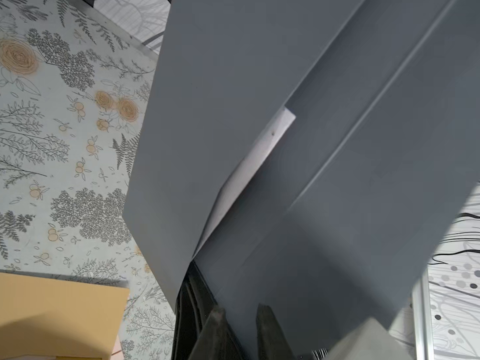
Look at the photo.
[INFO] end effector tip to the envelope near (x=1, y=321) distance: 13.2 inches
